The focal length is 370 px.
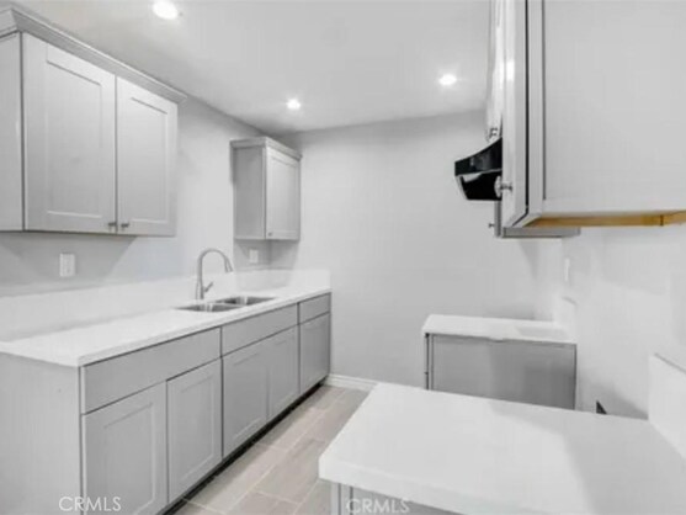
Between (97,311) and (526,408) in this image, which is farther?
(97,311)

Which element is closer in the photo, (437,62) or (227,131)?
(437,62)

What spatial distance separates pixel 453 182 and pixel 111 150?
2.47m

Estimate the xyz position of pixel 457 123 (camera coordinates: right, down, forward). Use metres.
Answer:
(0.96, -1.12, 3.12)

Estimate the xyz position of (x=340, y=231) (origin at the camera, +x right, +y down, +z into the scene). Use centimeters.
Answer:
(-2, -25, 351)

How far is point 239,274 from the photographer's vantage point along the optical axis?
10.7 feet

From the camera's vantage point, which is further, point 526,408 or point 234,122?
point 234,122

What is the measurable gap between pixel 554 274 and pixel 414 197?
133 cm

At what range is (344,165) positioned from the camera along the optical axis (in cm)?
349

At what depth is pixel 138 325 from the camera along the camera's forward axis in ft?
6.34

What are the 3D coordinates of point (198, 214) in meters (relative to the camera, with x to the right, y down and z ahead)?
(-1.10, -0.32, 2.84)

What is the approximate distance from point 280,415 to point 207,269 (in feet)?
4.15

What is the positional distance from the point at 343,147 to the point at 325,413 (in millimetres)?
2337

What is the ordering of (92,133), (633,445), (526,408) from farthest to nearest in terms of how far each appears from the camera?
1. (92,133)
2. (526,408)
3. (633,445)

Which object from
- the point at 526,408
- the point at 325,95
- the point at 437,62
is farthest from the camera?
the point at 325,95

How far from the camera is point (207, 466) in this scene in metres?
2.01

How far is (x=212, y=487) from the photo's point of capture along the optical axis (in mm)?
2057

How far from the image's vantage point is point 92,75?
1737 mm

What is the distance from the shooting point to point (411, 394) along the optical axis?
44.5 inches

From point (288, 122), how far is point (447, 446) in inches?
121

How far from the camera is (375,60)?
2.23 metres

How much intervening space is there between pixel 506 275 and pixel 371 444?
8.27ft

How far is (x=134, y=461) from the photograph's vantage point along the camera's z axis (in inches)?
63.3
